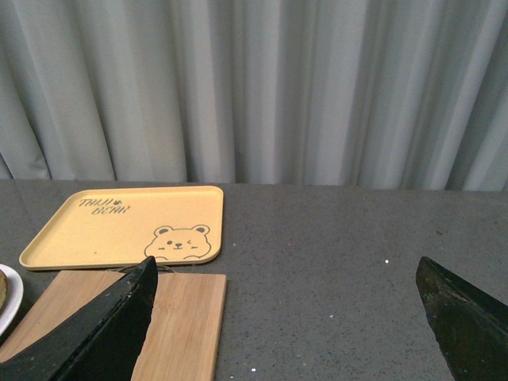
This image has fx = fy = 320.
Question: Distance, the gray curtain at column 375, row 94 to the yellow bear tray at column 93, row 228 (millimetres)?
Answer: approximately 606 mm

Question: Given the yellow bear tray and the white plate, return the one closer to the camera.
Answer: the white plate

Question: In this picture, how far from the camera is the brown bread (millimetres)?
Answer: approximately 414 mm

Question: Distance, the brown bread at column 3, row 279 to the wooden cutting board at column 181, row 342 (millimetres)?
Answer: approximately 267 mm

